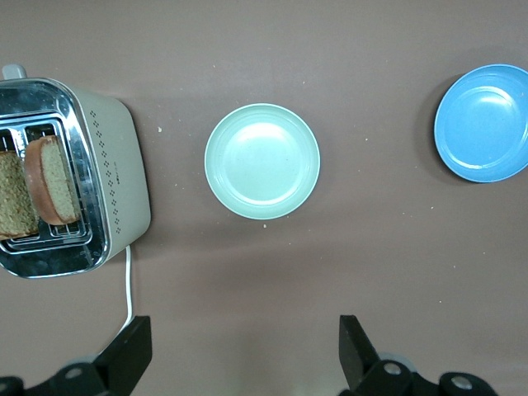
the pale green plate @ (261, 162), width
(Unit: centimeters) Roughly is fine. ~20 cm
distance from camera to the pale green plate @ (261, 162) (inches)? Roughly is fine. ~22 in
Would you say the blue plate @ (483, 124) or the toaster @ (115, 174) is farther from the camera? The blue plate
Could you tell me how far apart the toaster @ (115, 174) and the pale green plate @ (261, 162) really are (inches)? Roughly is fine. ~9 in
